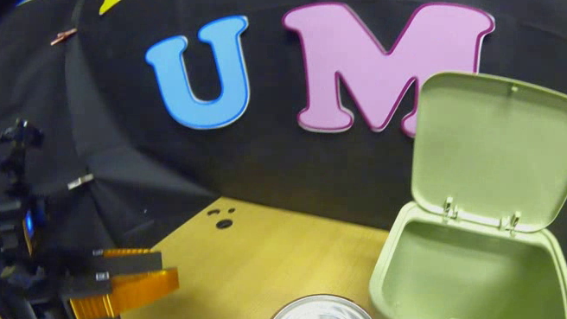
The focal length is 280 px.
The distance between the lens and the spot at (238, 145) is 70.9 cm.
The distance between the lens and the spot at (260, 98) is 58.7 cm.
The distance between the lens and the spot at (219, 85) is 60.6 cm.
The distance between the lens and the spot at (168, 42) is 59.3 cm.
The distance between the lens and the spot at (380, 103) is 46.3 cm.
